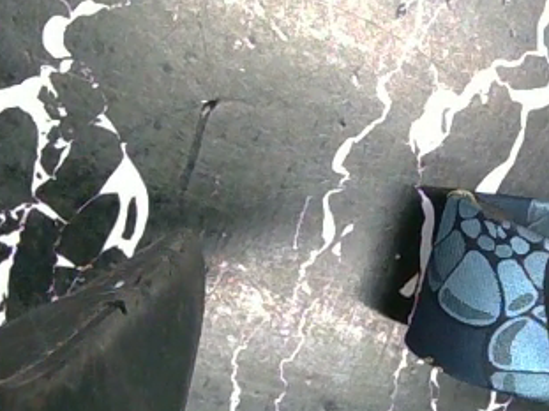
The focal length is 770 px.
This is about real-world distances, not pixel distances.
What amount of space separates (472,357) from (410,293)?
0.125ft

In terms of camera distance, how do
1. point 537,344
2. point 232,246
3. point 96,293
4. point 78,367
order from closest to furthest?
1. point 78,367
2. point 96,293
3. point 537,344
4. point 232,246

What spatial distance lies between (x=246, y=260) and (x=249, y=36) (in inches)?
2.38

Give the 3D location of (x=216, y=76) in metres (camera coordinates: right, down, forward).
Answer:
(-0.015, -0.034, 0.201)

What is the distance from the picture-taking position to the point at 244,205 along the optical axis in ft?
0.688

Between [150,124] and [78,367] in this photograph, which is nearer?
[78,367]

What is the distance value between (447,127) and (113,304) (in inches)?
5.36

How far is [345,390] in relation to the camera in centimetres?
22.8

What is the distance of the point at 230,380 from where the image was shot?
21.9 cm

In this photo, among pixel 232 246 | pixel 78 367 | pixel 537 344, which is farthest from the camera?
pixel 232 246

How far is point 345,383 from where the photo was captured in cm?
22.8

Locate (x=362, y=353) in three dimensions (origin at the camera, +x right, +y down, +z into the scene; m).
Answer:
(0.027, 0.044, 0.227)

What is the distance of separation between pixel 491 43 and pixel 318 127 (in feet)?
0.191

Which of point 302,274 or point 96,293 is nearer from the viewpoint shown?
point 96,293

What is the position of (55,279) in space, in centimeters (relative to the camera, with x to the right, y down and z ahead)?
(-5.4, 1.8, 20.2)

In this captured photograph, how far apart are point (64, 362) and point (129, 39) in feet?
0.393

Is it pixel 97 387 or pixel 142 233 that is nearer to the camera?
pixel 97 387

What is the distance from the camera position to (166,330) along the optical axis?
0.425ft

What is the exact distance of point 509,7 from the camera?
216mm

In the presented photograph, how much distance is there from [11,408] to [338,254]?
0.481 feet

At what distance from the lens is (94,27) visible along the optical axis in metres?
0.192

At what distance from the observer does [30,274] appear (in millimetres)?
201

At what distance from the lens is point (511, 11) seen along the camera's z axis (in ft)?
0.710
